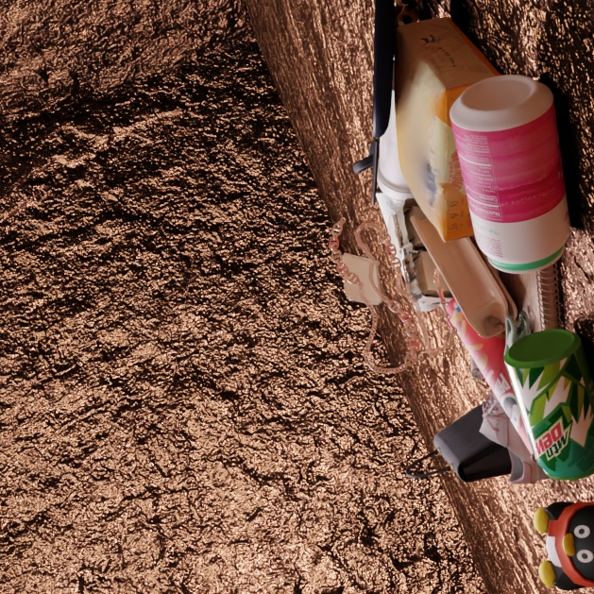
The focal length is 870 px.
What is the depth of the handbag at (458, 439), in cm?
131.1
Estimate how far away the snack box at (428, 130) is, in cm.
93.7
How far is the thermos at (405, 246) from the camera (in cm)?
151.5
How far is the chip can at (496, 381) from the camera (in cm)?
107.6
